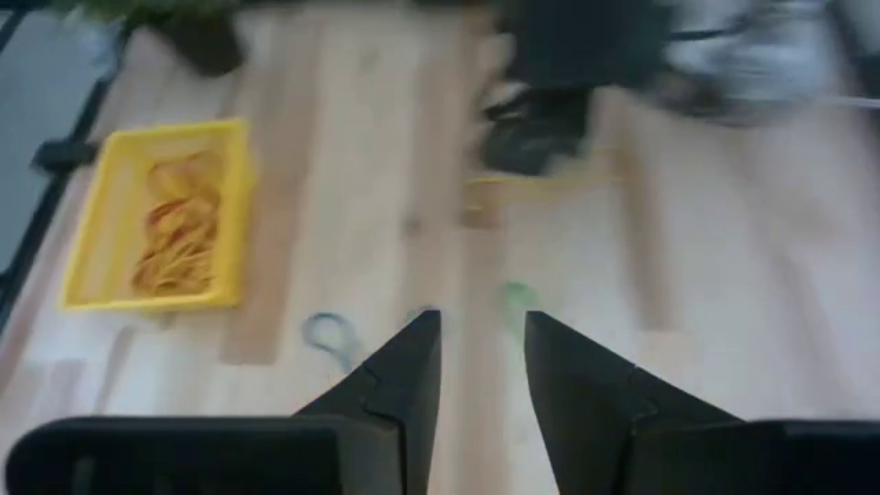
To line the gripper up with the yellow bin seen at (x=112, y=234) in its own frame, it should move 0.269 m left and 0.054 m down.
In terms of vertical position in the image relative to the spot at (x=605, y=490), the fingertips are further up.
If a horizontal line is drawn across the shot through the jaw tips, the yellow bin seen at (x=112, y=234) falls above it.
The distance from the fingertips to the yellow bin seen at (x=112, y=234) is 0.359 m.
